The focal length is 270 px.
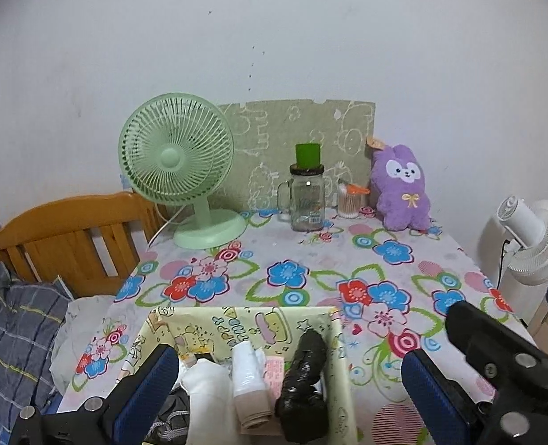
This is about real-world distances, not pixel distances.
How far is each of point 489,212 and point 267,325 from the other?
33.95 inches

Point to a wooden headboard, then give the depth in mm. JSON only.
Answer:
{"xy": [64, 234], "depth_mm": 712}

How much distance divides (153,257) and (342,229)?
0.42m

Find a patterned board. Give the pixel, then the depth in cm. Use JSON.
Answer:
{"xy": [285, 136], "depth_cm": 65.1}

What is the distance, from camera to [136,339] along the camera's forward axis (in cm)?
22.1

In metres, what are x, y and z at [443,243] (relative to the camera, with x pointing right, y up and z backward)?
(0.375, -0.033, -0.521)

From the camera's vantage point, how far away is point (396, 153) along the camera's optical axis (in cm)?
61.9

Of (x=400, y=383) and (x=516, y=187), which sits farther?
(x=516, y=187)

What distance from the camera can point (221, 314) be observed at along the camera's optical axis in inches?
9.99

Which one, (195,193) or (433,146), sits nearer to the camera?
(195,193)

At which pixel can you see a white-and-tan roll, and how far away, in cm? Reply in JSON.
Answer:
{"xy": [250, 385], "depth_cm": 20.7}

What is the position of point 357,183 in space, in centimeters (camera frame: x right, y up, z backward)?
(21.9, 10.7, -69.6)

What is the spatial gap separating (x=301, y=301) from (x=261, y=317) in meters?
0.16

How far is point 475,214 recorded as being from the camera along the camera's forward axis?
0.71 m

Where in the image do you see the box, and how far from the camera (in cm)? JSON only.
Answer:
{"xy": [343, 407], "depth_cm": 15.4}

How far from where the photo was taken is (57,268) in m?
0.77

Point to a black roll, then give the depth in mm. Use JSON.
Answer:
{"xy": [303, 398], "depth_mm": 190}

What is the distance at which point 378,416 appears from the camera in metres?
0.22

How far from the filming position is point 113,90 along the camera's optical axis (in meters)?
0.57

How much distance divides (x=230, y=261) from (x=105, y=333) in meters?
0.27

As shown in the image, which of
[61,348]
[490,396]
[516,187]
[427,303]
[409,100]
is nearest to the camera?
[490,396]

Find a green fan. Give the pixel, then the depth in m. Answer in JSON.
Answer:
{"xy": [183, 167], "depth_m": 0.451}

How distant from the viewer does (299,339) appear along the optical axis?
24.3 centimetres
